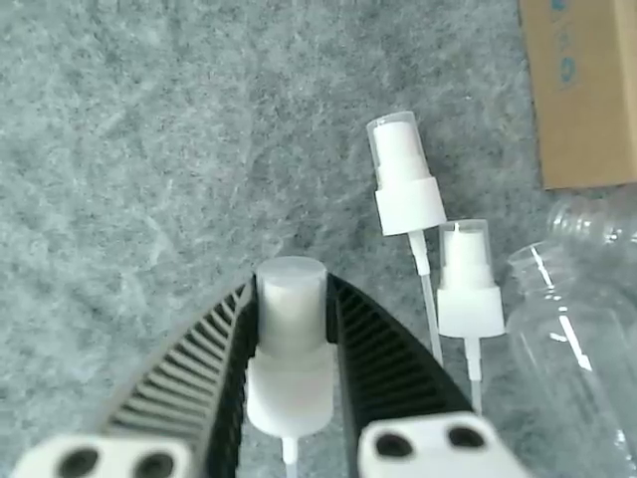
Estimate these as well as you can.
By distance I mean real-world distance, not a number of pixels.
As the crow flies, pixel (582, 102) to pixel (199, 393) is five inches.
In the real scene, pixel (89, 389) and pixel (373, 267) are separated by five inches, point to point.
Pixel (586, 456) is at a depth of seven inches.
